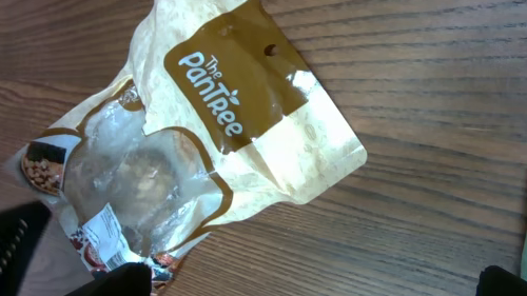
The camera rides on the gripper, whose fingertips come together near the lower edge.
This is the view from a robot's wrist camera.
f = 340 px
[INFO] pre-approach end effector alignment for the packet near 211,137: 6 centimeters left / 0 centimeters up.
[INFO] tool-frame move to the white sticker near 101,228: 15 centimeters left / 7 centimeters down / 12 centimeters forward.
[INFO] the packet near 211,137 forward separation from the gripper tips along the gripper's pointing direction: 11 centimeters.
